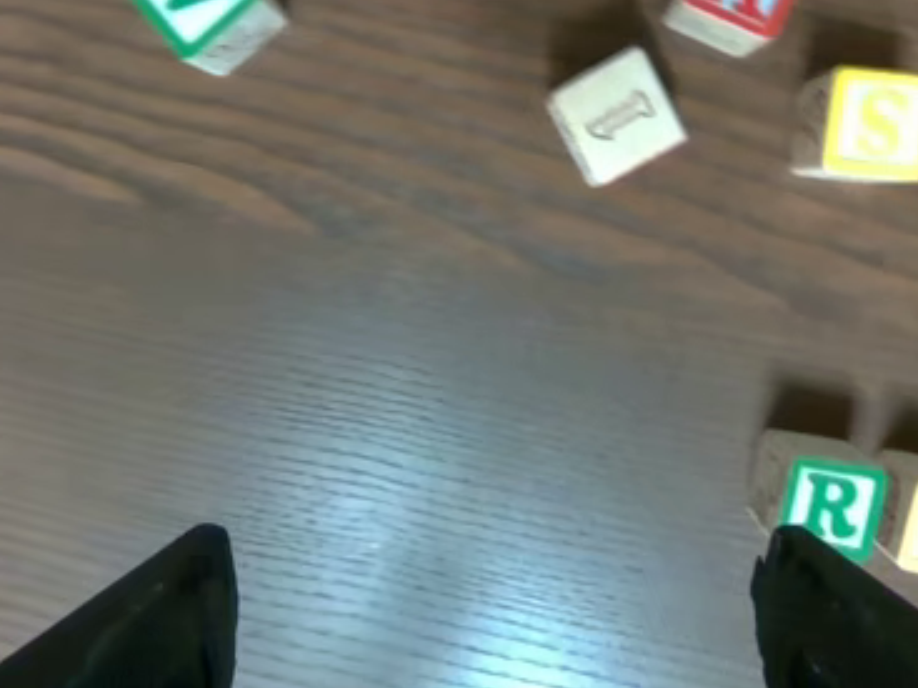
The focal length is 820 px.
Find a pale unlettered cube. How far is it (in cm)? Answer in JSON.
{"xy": [614, 113], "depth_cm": 23.6}
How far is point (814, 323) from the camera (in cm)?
27.1
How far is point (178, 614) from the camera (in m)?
0.079
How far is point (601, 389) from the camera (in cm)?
27.5
